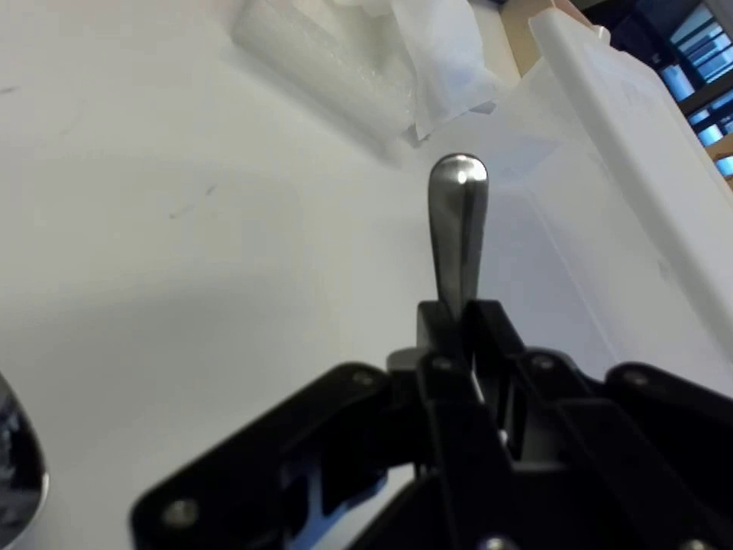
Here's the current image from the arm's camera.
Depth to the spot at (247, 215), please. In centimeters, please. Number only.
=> 26
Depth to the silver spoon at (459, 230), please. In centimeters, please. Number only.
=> 17
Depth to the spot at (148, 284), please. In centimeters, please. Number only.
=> 20
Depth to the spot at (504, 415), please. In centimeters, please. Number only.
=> 14
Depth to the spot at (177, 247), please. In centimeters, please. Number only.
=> 22
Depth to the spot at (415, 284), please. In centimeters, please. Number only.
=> 32
